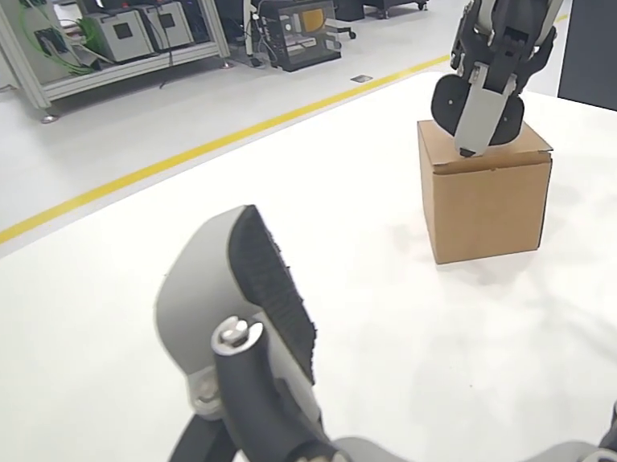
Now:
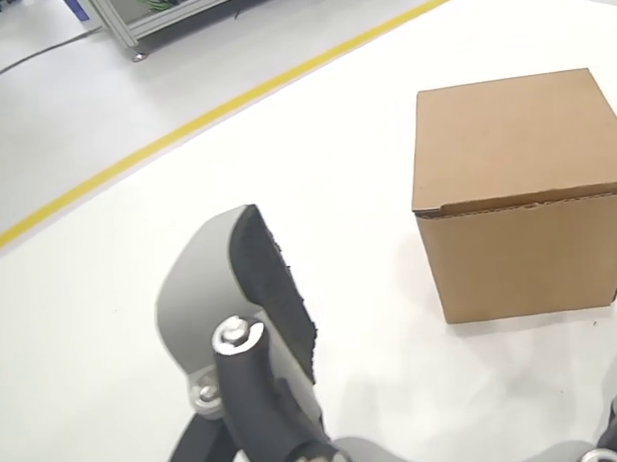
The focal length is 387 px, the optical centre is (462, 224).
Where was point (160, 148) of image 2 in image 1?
[70, 209]
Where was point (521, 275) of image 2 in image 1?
[485, 218]
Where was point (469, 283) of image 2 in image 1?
[455, 223]
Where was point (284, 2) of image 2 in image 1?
[213, 76]
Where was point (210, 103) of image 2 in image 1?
[130, 166]
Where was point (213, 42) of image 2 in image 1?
[135, 109]
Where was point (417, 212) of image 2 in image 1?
[435, 168]
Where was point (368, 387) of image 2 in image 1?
[389, 298]
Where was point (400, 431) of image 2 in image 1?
[415, 317]
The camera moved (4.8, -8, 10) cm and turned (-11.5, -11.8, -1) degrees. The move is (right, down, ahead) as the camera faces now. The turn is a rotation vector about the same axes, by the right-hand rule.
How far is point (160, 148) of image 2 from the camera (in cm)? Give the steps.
Same point in image 1: (70, 209)
Lens distortion: too large to triangulate
Estimated depth ≈ 161.7 cm
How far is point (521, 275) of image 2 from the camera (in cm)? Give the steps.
Same point in image 1: (485, 218)
Lens distortion: small
With the camera's turn undone = (485, 218) rotated by (11.5, 11.8, 1) degrees = (570, 138)
Shift in y = 138 - 275 = -137 px
Pixels from centre = 138 - 224 = -86 px
Depth = (focal length × move down - pixels from centre × move ahead) / shift = (387 × (-8) - (-86) × 10) / (-137) = (-3096 - (-860)) / (-137) = -2236 / (-137) = 16.3 cm
